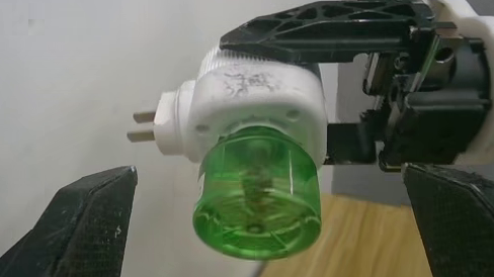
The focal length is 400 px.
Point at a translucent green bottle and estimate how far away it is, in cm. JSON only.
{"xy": [260, 193], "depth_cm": 10.6}
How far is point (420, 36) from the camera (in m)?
0.128
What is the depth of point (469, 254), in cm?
7.4
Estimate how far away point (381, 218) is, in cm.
55.3
